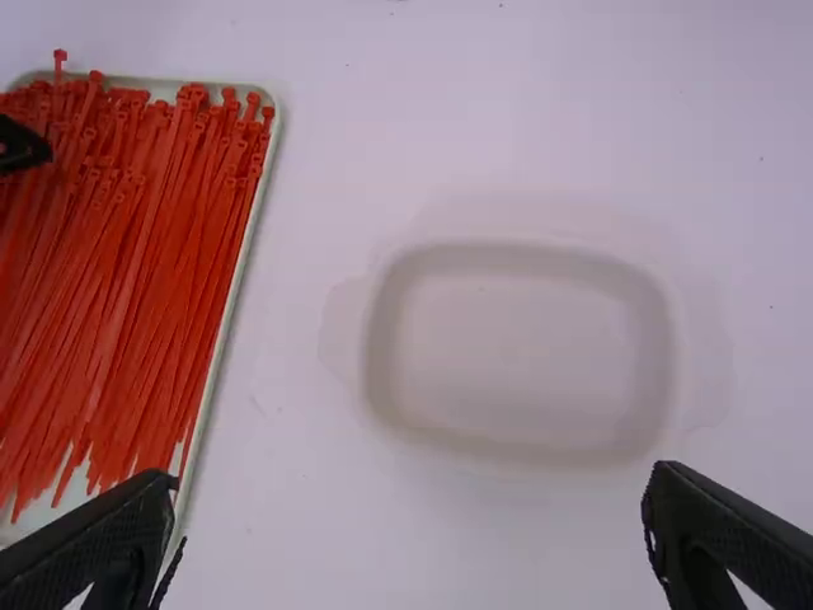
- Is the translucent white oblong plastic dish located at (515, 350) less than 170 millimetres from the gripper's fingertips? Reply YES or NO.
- NO
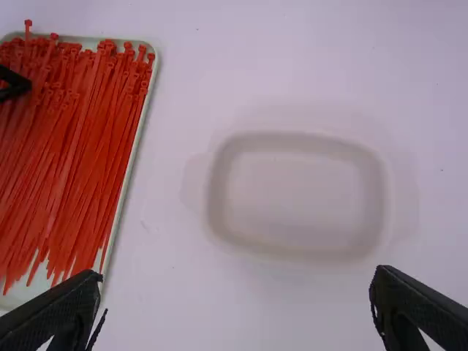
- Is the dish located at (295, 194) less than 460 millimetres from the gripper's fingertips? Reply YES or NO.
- YES
